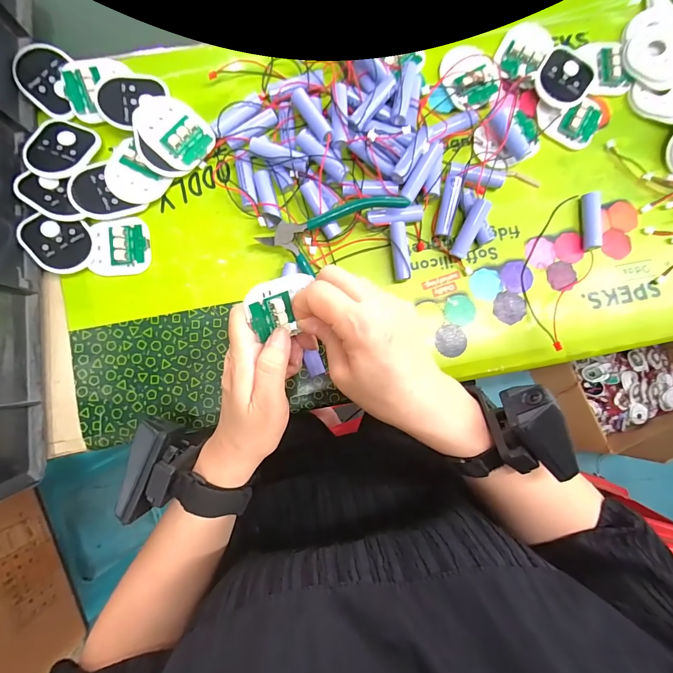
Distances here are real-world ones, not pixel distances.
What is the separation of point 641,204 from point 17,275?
1.810 ft

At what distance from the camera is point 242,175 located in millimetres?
309

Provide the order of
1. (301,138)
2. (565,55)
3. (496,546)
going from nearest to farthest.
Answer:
(496,546) < (301,138) < (565,55)

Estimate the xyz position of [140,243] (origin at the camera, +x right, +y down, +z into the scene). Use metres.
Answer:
(-0.171, -0.081, 0.307)

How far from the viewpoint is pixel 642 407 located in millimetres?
1041

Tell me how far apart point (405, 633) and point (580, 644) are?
0.080 m

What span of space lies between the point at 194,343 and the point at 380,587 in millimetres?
230

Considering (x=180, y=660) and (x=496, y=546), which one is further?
(x=496, y=546)

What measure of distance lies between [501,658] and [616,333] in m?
0.276

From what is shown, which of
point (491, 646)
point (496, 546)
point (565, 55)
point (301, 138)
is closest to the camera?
point (491, 646)

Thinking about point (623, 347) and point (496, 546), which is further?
point (623, 347)

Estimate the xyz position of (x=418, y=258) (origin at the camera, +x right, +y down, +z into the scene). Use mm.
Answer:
(74, -70, 319)

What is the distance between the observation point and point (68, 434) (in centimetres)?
30.2

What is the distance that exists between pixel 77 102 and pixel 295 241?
0.226 m

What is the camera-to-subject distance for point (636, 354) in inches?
41.02

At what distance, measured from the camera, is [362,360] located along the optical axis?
0.694 feet

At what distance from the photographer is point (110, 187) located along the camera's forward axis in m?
0.301

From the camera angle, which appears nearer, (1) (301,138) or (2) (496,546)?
(2) (496,546)

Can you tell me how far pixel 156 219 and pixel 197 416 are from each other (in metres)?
0.180

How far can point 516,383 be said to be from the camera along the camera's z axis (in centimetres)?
110.5

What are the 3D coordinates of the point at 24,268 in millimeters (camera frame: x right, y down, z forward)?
(-264, -58, 299)

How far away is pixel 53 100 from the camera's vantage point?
0.309m

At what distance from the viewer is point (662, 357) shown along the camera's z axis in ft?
3.524
